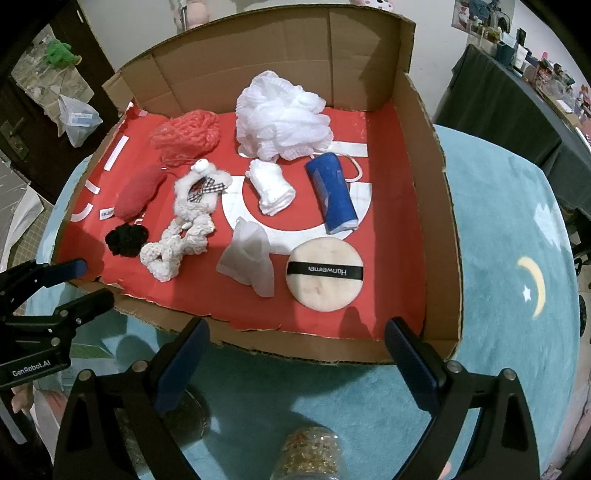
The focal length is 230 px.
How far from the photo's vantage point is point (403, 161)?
166 millimetres

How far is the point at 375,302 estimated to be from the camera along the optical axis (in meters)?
0.15

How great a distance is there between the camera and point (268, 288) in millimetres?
159

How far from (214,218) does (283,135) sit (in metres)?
0.09

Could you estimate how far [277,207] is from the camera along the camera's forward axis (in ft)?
0.59

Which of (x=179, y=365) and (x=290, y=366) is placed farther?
(x=290, y=366)

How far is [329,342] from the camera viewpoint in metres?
0.13

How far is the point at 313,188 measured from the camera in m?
0.19

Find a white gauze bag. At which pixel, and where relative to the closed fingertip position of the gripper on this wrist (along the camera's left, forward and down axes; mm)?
(249, 256), offset (33, 23, -36)

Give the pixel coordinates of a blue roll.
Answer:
(332,192)

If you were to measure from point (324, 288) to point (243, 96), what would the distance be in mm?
174

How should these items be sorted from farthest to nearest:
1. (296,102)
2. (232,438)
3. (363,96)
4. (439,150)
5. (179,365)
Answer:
(363,96)
(296,102)
(232,438)
(439,150)
(179,365)

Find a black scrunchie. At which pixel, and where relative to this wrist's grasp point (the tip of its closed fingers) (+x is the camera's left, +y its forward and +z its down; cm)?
(127,240), offset (16.1, 4.2, -5.1)

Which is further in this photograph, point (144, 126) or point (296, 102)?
point (144, 126)

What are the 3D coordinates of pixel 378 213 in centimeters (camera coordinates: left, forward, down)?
(-6.8, 17.5, -3.5)

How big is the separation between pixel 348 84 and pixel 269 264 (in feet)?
0.70

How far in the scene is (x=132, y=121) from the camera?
220mm

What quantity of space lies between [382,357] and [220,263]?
0.441ft

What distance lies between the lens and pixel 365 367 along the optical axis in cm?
14.1

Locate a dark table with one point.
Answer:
[498,99]

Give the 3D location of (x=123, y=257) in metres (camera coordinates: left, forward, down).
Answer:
(0.184, 0.191, 0.002)

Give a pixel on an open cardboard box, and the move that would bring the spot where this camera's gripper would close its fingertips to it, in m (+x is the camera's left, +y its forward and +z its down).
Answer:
(439, 206), offset (-0.081, -0.020, -0.065)

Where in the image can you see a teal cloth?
[517, 258]
